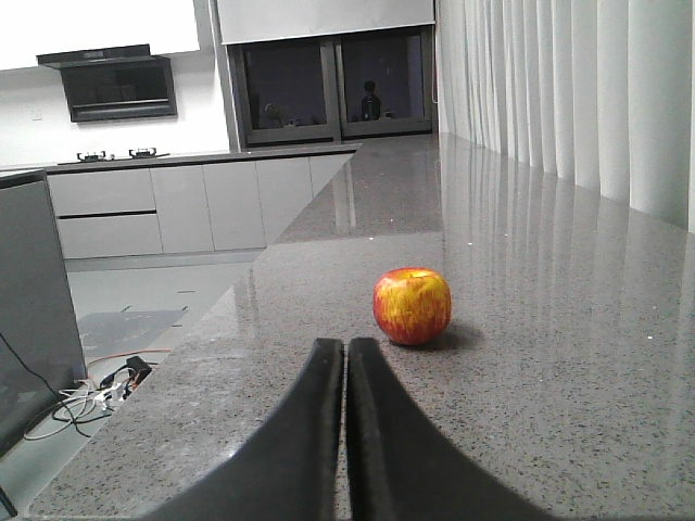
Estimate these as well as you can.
(1) Exercise: find the lateral displacement from the fingertips to the apple.
A) 60 mm to the right B) 60 mm to the left
Solution: A)
(2) Tell me the along-axis distance from the gripper's tips to the apple.
A) 694 mm B) 318 mm
Solution: B)
